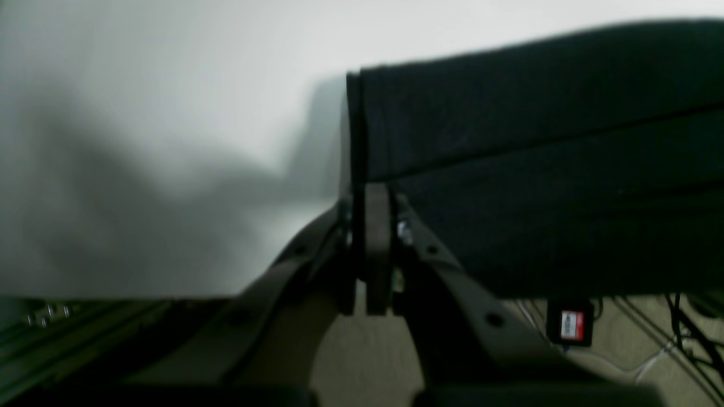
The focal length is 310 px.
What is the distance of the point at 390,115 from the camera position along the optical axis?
0.20 m

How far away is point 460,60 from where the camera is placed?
0.626 ft

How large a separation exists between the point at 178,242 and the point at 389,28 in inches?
9.47

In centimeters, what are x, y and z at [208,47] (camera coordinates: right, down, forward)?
(-12.0, -12.0, 23.0)

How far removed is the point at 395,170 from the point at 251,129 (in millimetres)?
119

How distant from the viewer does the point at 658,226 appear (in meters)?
0.19

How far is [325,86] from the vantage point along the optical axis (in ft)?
0.70

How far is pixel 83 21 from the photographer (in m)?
0.26

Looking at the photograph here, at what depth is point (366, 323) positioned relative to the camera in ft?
3.44

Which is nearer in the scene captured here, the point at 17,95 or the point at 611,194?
the point at 611,194

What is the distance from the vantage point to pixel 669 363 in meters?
0.90

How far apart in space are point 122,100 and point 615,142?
0.37m

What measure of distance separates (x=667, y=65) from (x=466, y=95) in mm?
114

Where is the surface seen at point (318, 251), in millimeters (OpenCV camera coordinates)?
(-14, 12, 85)

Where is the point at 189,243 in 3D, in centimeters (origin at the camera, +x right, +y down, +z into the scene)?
(-15.3, 3.1, 26.3)

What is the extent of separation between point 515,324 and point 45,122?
0.41 m

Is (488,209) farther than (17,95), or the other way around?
(17,95)

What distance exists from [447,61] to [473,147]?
0.06 metres

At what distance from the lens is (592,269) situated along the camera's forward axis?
0.20 meters

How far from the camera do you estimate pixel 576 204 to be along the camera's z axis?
0.631ft
